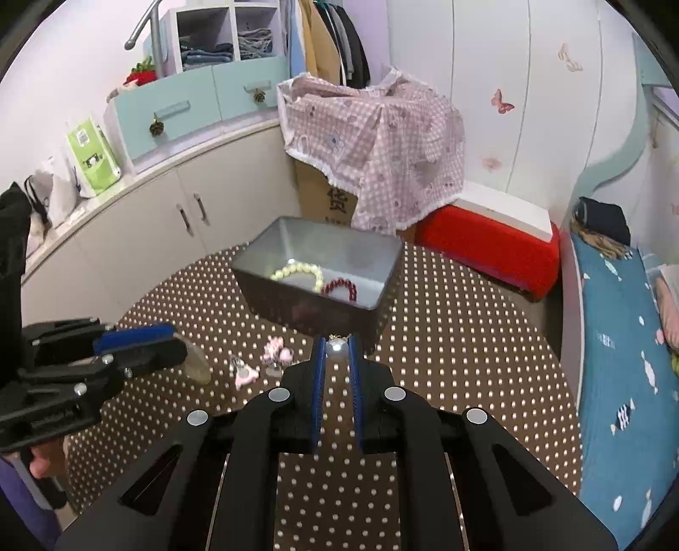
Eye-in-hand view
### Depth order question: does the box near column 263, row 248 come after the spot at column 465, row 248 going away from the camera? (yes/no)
no

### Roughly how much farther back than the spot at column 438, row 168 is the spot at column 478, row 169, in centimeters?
20.7 centimetres

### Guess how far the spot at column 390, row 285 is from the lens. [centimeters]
21.7 centimetres

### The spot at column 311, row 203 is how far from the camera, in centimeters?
113.3 centimetres

